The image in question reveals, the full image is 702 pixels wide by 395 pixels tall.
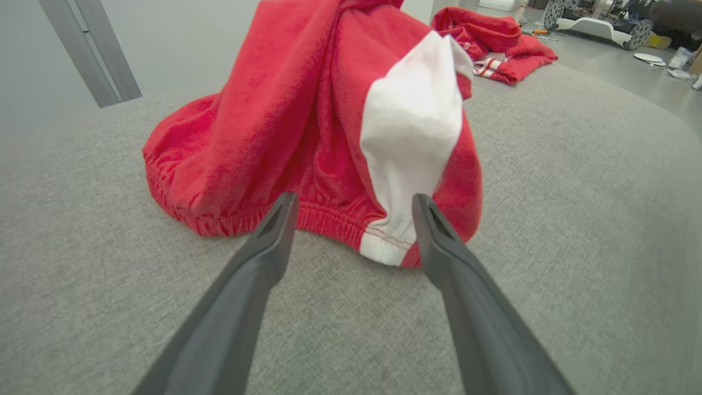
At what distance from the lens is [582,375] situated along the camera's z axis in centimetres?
13.1

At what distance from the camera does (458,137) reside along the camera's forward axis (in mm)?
100

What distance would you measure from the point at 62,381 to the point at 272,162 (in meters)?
0.12

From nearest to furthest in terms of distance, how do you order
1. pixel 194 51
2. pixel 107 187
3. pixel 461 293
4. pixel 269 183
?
pixel 461 293
pixel 269 183
pixel 107 187
pixel 194 51

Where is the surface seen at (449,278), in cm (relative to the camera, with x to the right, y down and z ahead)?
(2.7, 2.2, 7.7)

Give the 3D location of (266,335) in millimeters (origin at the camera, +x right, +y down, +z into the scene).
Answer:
(-38, 61, 123)

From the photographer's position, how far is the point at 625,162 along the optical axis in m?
0.25

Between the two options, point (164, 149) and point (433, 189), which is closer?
point (433, 189)

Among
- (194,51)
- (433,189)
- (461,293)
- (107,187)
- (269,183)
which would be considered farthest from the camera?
(194,51)

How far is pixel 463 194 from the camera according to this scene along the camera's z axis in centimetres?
11.6

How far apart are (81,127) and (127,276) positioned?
19.4 centimetres

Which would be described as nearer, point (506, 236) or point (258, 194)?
point (258, 194)

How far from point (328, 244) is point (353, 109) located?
78 millimetres

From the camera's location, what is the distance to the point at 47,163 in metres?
0.19

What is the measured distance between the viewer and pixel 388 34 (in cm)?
12.8

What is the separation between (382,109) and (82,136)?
0.27 meters

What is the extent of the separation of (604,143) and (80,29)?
74.7 centimetres

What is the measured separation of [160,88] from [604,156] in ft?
2.35

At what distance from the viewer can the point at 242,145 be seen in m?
0.12

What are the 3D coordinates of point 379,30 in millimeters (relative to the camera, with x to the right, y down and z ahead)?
(13, -77, 125)

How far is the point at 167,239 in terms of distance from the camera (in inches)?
5.91

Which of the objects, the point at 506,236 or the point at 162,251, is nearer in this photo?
the point at 162,251

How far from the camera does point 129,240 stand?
148mm
